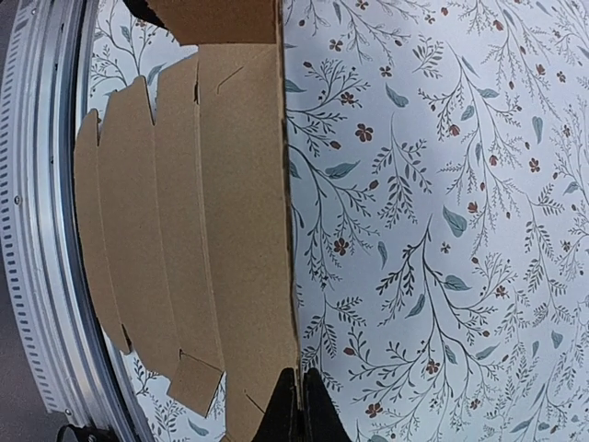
Q: Work out how far the spot at (x=380, y=406) is from the camera's viewpoint.
A: Looks like 28.1 cm.
Q: Measure how far the spot at (x=380, y=406) and the spot at (x=355, y=296) are from each other.
A: Approximately 13.0 cm.
Q: Q: distance between the spot at (x=389, y=104) and the spot at (x=310, y=210)?
A: 12.5 cm
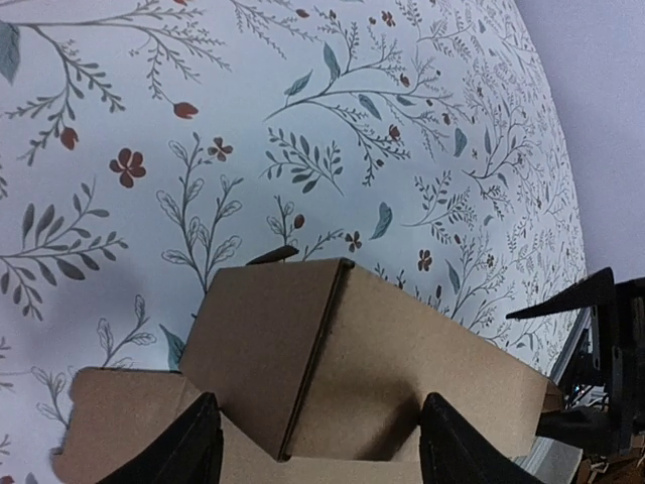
Q: Work out how far the spot at (x=246, y=125) is from the camera's viewpoint.
A: Looks like 16.7 cm.
Q: Measure how far the spot at (x=143, y=310) and the spot at (x=246, y=125) are from each other.
A: Approximately 10.3 cm.
Q: Q: distance between the spot at (x=106, y=15) and the spot at (x=326, y=357)?
A: 18.2 cm
